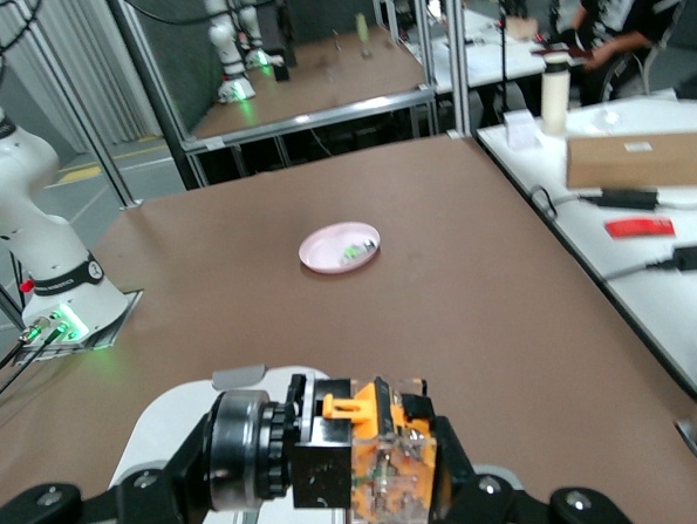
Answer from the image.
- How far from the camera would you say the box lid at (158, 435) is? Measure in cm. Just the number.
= 67.6
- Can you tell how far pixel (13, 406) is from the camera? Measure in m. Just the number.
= 0.837
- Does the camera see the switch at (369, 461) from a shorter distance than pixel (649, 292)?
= yes
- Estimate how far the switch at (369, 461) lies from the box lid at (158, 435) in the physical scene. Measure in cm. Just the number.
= 65.4
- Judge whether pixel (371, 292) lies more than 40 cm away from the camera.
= yes
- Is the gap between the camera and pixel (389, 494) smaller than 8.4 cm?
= no
